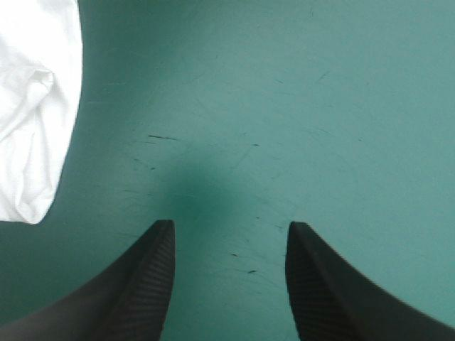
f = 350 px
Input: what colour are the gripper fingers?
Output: the gripper fingers are black.
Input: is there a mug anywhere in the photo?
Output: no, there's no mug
Input: In the approach direction, what's the distance between the fingertips and the point at x=33, y=107?
Output: 13.6cm.
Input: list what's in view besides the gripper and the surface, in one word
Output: cloth
